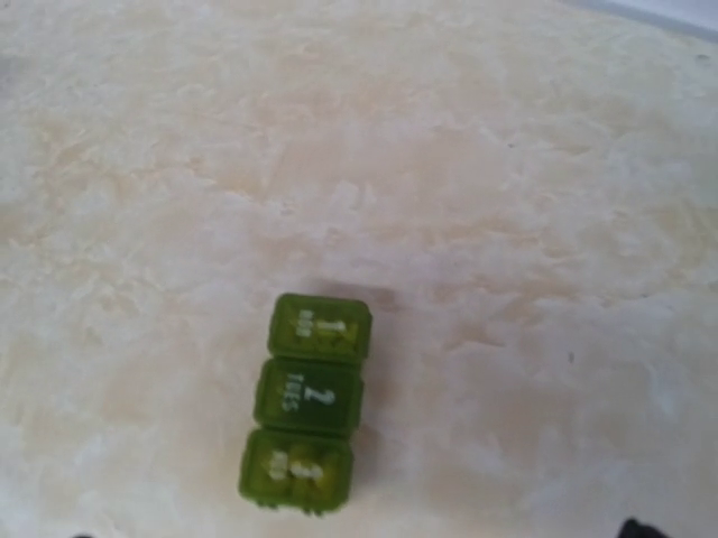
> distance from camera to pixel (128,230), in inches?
~11.4in
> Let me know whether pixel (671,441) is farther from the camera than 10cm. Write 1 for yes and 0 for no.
1
